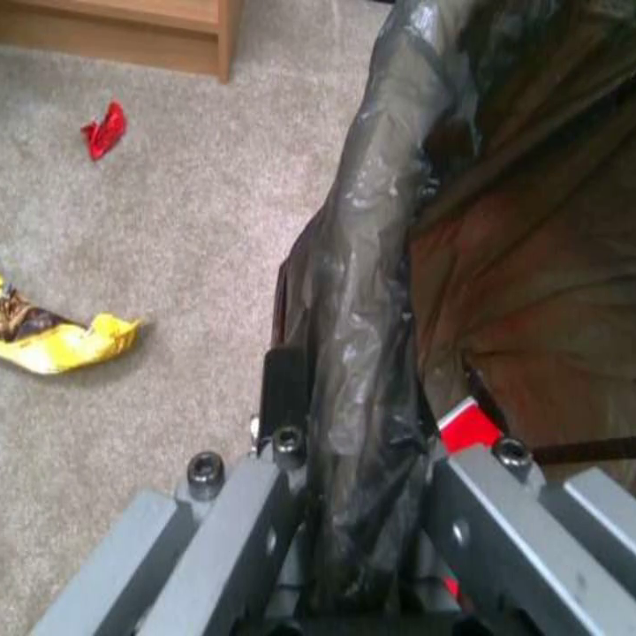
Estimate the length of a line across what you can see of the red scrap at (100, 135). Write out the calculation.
Actual size ≈ 6.5 cm
Endpoints: (87, 147), (124, 114)
Size in pixels = √((124 - 87)² + (147 - 114)²) = 50 px
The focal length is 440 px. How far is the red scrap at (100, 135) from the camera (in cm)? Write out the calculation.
Distance = focal length × actual size / size in pixels = 440 × 6.5 / 50 = 57.2 cm
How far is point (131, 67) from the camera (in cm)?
68.7
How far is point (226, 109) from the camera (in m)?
0.644
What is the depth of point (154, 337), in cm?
44.3
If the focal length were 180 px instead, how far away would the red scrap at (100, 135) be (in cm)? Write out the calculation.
Distance = focal length × actual size / size in pixels = 180 × 6.5 / 50 = 23.4 cm
